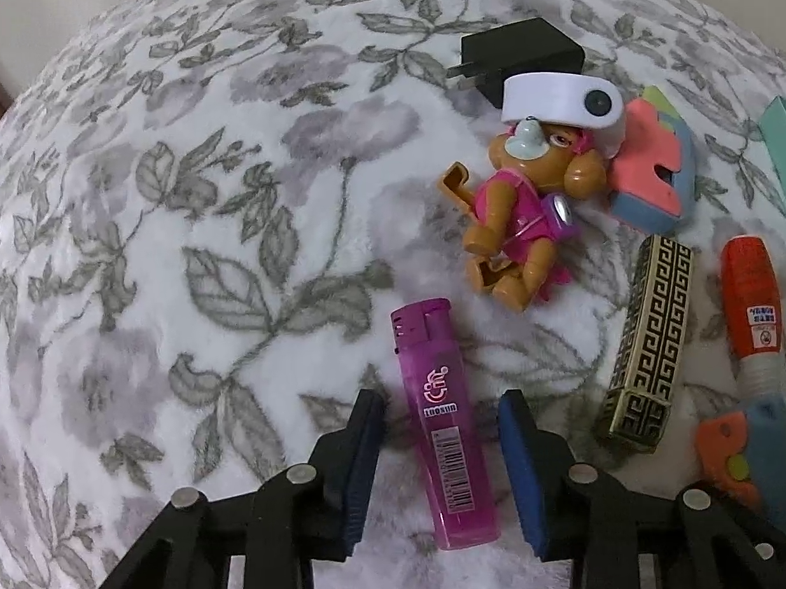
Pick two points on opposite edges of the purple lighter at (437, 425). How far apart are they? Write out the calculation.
Real size ~ 1.7 cm
Edges: (418, 430), (473, 418)
Apparent size = sqrt((473 - 418)**2 + (430 - 418)**2) = 56 px
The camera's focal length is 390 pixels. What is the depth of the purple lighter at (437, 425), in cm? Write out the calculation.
Depth = focal length * real size / apparent size = 390 * 1.7 / 56 = 11.8 cm
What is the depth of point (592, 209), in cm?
15.4
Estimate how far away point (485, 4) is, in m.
0.218
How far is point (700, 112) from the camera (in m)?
0.185
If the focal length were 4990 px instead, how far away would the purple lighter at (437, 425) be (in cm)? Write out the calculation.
Depth = focal length * real size / apparent size = 4990 * 1.7 / 56 = 151.5 cm
